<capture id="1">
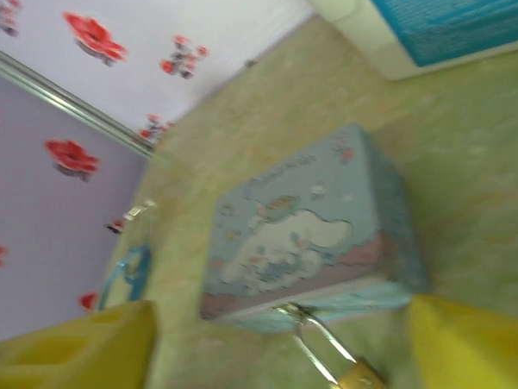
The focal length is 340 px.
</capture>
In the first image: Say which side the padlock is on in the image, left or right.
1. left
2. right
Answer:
2
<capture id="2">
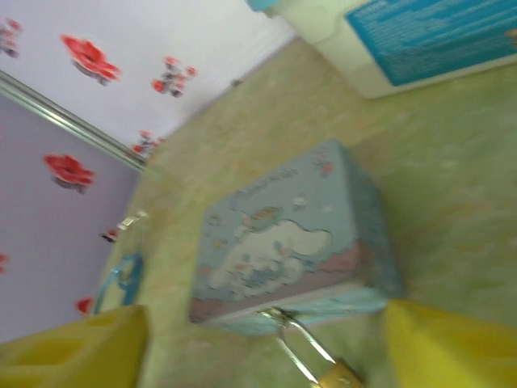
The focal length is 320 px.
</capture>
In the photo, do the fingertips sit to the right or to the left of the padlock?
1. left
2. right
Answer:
1
